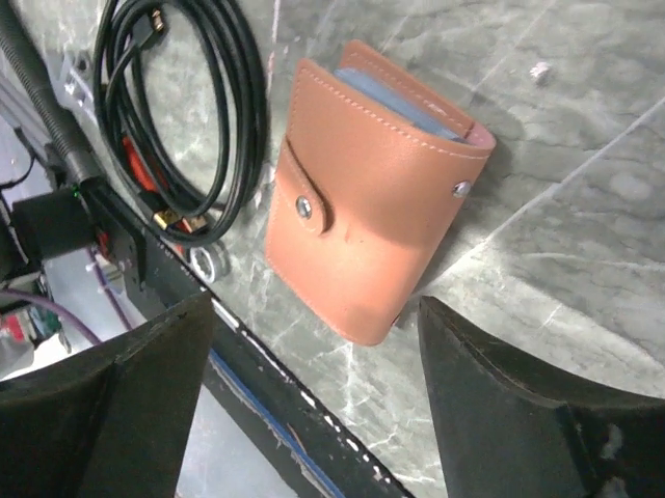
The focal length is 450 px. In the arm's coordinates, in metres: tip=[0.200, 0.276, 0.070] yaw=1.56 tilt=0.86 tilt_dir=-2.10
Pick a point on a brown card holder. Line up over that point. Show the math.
Brown card holder: at (375, 178)
Where the gripper would land: (385, 263)
Gap right in the picture ≈ -0.004 m
Gap up in the picture ≈ 0.034 m
Picture right, in the arm's axes = (cos(yaw), sin(yaw)) = (cos(1.56), sin(1.56)) = (0.011, 1.000)
Picture up, in the arm's axes = (-sin(yaw), cos(yaw)) = (-1.000, 0.011)
Move = gap right × picture right + gap up × picture up = -0.004 × (0.011, 1.000) + 0.034 × (-1.000, 0.011) = (-0.034, -0.004) m
Target = tip + move = (0.200, 0.276) + (-0.034, -0.004) = (0.166, 0.272) m
Length of the move = √((-0.034)² + (-0.004)²) = 0.034 m
Lined up before moving (within 0.02 m)? 0.034 ≥ 0.02, so no
